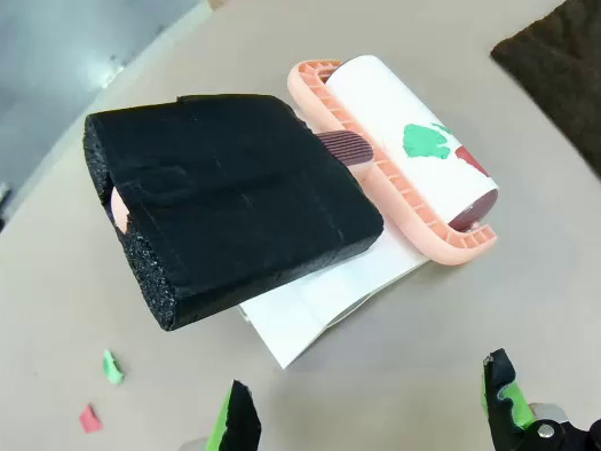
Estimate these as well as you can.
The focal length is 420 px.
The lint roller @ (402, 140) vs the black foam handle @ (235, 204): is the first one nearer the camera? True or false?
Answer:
False
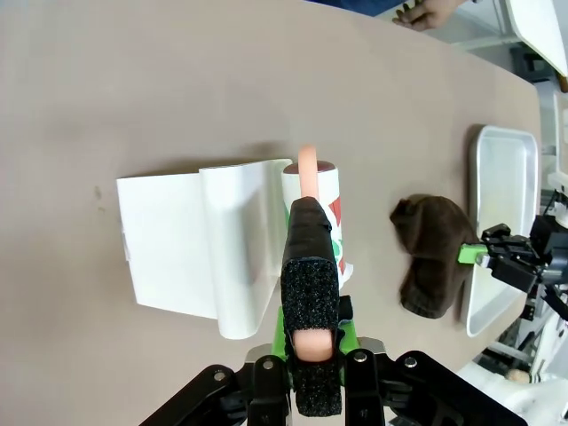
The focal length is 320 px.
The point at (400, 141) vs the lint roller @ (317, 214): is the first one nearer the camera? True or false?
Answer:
False
